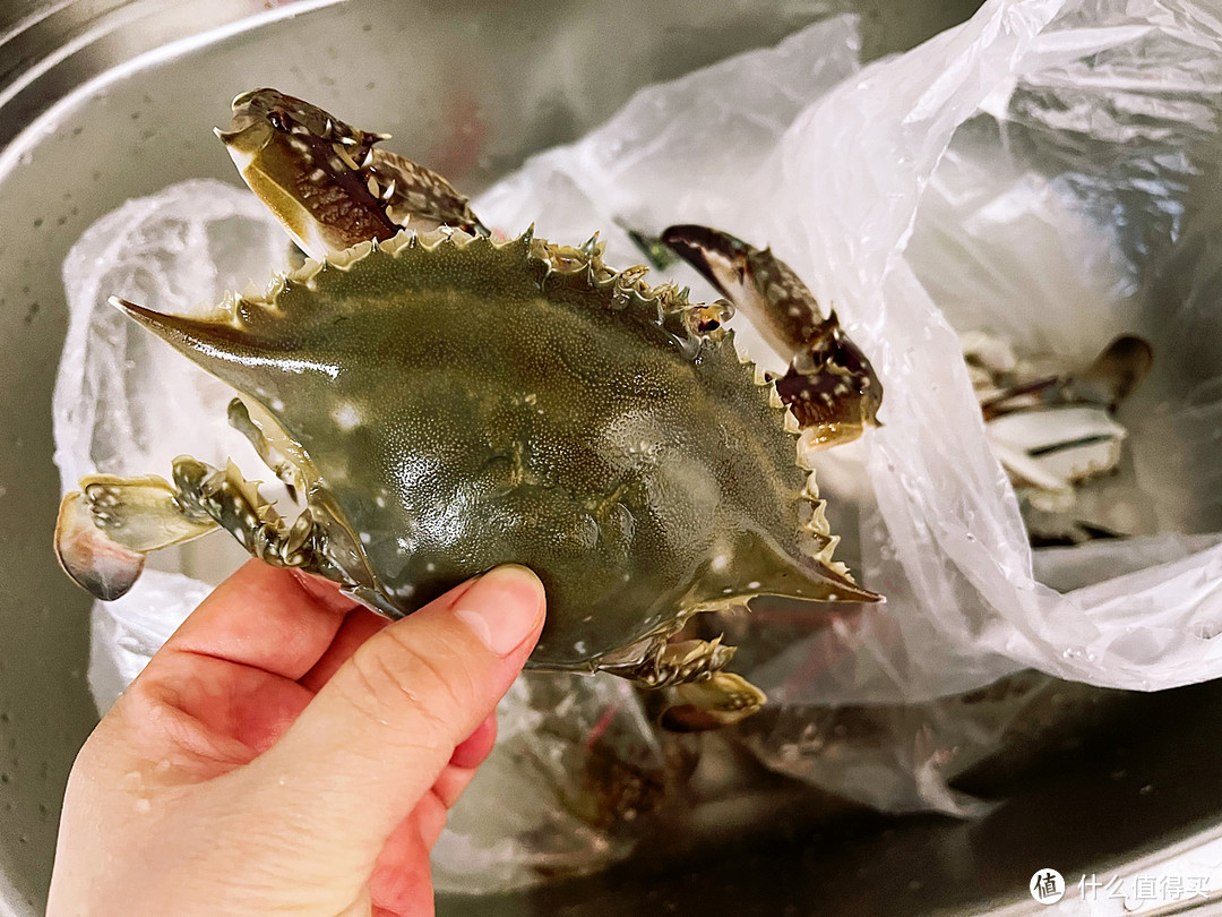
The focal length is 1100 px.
Of the surface at column 1006, row 530 and the surface at column 568, row 528, the camera is closer to the surface at column 568, row 528.
The scene depth at the crab shell at column 522, row 438 is 19.1 cm.
Between the crab shell at column 522, row 438 and the surface at column 1006, row 530, the distance is 13.6 cm.
Relative to the camera, the surface at column 359, row 497 sits at a depth of 20.3 cm.
The surface at column 903, row 482 lies at roughly 27.5 cm from the camera.
